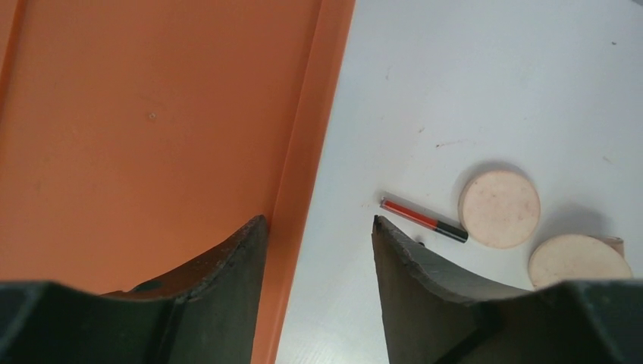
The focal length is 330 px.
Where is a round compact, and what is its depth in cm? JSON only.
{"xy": [499, 208], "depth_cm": 36.1}
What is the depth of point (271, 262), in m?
0.15
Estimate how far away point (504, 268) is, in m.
0.37
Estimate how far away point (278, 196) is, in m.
0.15
